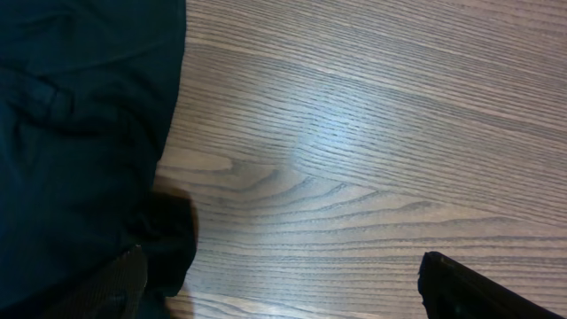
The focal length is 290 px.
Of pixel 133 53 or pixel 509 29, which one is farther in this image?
pixel 509 29

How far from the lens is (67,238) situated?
20.9 centimetres

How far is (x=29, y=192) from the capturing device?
205 mm

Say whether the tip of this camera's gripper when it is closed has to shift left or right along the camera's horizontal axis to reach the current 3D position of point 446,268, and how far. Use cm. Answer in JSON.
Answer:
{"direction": "right", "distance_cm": 4.7}

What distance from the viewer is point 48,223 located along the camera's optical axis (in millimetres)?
208

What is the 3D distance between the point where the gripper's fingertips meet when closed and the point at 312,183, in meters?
0.162

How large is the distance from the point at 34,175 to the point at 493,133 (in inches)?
15.02

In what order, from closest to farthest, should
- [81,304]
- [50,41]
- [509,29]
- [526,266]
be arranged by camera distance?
[81,304] < [50,41] < [509,29] < [526,266]

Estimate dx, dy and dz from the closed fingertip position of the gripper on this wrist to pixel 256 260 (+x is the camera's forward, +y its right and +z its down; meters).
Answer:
(0.162, -0.024, 0.056)

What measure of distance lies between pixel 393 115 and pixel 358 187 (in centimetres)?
7.1

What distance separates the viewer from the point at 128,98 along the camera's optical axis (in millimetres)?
215

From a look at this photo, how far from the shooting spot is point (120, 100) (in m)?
0.214

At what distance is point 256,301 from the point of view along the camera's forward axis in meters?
0.262

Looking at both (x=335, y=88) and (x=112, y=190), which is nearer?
(x=112, y=190)

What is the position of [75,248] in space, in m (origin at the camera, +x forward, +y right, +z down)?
(0.209, -0.154, 0.065)

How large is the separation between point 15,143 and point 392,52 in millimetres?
295

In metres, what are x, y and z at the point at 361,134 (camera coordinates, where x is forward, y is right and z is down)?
(0.255, 0.068, -0.023)

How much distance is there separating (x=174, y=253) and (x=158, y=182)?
0.060 metres

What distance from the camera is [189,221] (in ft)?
0.785

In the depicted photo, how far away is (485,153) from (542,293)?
16.4 centimetres

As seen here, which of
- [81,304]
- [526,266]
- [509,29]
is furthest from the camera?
[526,266]

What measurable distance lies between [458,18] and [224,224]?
10.83 inches

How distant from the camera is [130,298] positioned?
87 millimetres

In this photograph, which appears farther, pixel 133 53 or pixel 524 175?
pixel 524 175

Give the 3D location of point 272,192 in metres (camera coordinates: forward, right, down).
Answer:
(0.252, -0.011, 0.028)

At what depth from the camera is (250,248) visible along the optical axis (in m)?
0.255

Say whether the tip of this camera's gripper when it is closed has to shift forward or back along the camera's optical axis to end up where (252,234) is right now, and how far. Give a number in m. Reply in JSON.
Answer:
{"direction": "forward", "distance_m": 0.159}
